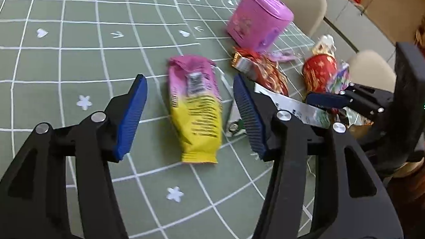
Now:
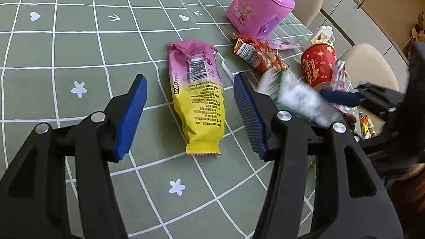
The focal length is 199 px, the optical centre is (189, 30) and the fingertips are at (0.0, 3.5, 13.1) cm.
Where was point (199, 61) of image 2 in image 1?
[197, 76]
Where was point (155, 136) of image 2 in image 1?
[155, 146]
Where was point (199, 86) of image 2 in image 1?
[197, 99]
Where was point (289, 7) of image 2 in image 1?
[287, 19]
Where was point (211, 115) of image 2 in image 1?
[207, 127]
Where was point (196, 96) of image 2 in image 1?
[194, 109]
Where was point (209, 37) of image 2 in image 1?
[208, 51]
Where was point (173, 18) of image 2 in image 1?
[174, 34]
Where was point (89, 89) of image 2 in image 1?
[93, 102]
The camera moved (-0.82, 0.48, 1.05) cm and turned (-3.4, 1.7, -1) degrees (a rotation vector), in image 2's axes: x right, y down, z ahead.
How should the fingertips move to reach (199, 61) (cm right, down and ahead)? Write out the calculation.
Same point in image 1: (197, 76)
Lens distortion: small
With the camera's turn undone = (197, 76) rotated by (3.4, -1.7, 1) degrees = (190, 64)
Disparity in x = 190 - 199 = -9 px, too small to triangulate
Estimated depth ~ 19.3 cm
Right of the camera = (x - centre x) * depth / focal length = (199 - 189) * 19.3 / 199 = 1.0 cm
Down from the camera = (y - centre y) * depth / focal length = (61 - 30) * 19.3 / 199 = 3.0 cm
From the fingertips = (right, down, depth) - fingertips = (1.0, 3.0, 19.3) - (0.0, 3.5, 13.1) = (1.0, -0.5, 6.2) cm
Between the fingers? no
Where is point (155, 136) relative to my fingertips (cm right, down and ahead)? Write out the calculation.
Same point in image 1: (155, 146)
Lens distortion: too large to triangulate
Estimated depth ~ 14.4 cm
Right of the camera ~ -2.7 cm
Down from the camera ~ 8.6 cm
From the fingertips = (right, down, depth) - fingertips = (-2.7, 8.6, 14.4) - (0.0, 3.5, 13.1) = (-2.7, 5.1, 1.3) cm
Between the fingers? no
